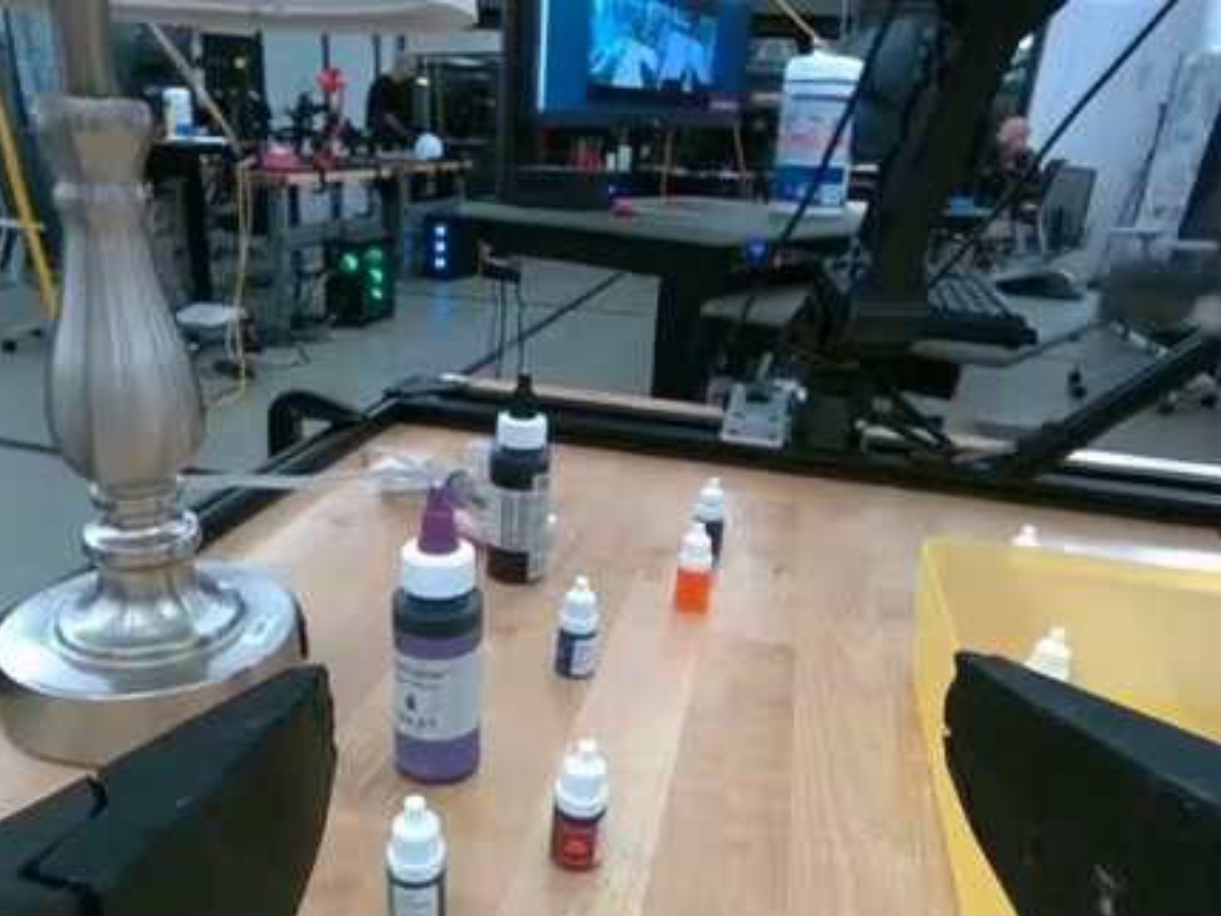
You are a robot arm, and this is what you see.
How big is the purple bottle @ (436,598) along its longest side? 114 mm
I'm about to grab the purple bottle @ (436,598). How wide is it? 32 mm
